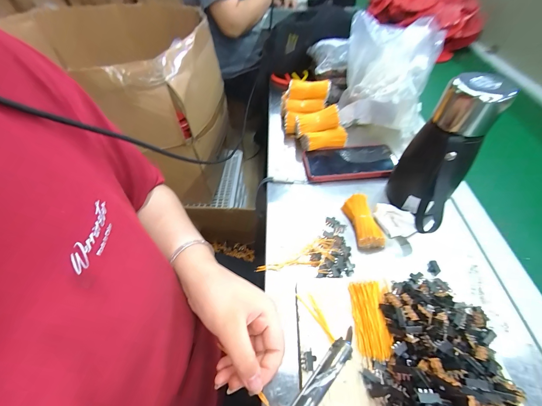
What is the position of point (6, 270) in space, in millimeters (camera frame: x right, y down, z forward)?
(-156, 40, 144)

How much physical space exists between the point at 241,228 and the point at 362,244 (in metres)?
0.616

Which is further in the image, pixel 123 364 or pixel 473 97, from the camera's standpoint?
pixel 473 97

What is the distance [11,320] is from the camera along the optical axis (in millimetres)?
143

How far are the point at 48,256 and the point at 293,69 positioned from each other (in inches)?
27.88

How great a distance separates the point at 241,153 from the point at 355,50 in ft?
2.442

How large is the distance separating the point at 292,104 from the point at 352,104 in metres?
0.120

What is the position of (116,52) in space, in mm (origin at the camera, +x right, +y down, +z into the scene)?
(-633, -619, 1001)

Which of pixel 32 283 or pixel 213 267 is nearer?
pixel 32 283

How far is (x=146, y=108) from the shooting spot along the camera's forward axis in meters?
0.621

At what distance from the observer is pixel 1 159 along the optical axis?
15.9 centimetres

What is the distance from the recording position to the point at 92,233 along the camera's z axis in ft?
0.628

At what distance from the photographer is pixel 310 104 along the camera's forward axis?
49.8 cm

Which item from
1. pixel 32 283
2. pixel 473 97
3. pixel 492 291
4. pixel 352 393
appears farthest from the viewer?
pixel 492 291

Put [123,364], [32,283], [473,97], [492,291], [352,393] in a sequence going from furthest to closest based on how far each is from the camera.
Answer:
1. [492,291]
2. [473,97]
3. [352,393]
4. [123,364]
5. [32,283]

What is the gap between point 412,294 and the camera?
27.1 cm

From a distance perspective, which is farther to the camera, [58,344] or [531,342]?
[531,342]

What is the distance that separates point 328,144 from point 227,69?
80.5cm

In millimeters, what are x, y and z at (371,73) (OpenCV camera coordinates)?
(190, -245, 464)

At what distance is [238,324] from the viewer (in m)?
0.226

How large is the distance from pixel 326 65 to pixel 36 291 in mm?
564

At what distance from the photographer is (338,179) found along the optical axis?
43.1 centimetres

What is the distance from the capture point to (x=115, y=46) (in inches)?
38.99
